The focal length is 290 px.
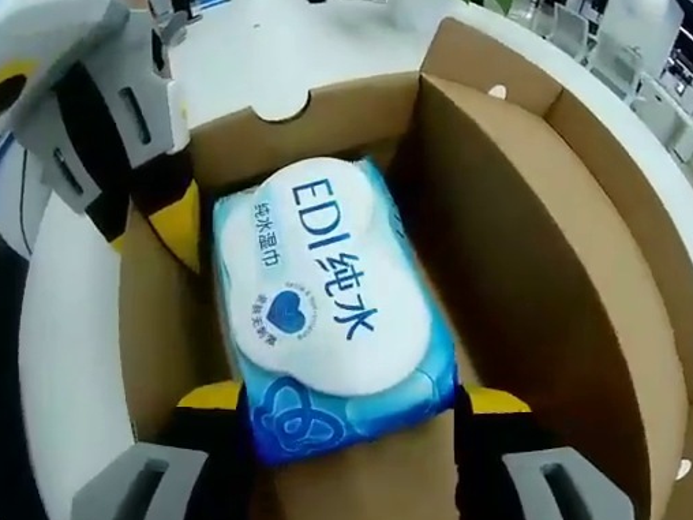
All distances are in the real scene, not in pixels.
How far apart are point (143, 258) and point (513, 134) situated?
7.11 inches

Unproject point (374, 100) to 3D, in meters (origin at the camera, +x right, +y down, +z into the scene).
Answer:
(0.014, -0.082, 0.132)

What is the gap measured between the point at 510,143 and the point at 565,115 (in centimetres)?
14.4

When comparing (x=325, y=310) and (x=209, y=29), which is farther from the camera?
(x=209, y=29)

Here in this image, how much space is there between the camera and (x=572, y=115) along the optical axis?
0.16 m

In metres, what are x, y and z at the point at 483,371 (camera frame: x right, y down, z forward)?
(0.076, 0.062, 0.139)

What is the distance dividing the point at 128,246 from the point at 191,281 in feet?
0.17

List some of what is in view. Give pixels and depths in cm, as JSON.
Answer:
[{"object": "white table", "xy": [296, 36], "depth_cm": 38.4}, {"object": "open cardboard shoe box", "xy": [542, 240], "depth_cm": 9.2}]

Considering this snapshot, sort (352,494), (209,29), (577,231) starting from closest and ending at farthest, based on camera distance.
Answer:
(577,231), (352,494), (209,29)

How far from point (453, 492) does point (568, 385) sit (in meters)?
0.09

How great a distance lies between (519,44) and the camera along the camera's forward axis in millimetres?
448

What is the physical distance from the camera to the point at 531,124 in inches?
5.94

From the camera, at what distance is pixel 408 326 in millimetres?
98

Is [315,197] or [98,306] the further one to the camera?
[98,306]

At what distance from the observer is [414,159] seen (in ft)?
0.54

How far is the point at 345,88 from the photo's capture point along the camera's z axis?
0.401 ft

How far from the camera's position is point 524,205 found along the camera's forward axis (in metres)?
0.10

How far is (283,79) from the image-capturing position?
0.969 ft
